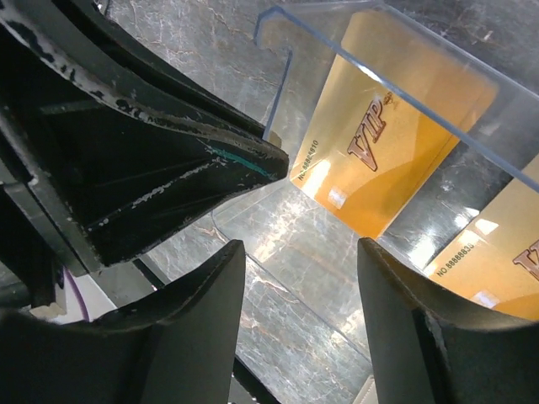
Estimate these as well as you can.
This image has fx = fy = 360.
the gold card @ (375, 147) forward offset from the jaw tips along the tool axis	3.9 cm
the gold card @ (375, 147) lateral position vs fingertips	3.2 cm right
